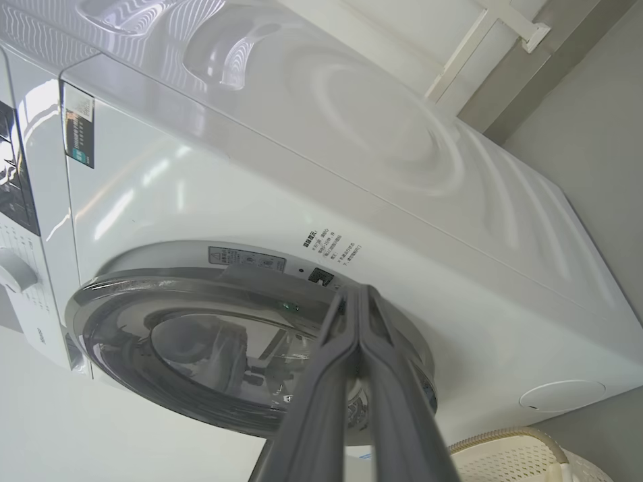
[INFO] basket (x, y): (523, 457)
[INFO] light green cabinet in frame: No.
[INFO] washing machine door position in the image: (185, 348)
[INFO] range to the spot at (28, 42): 24 cm.
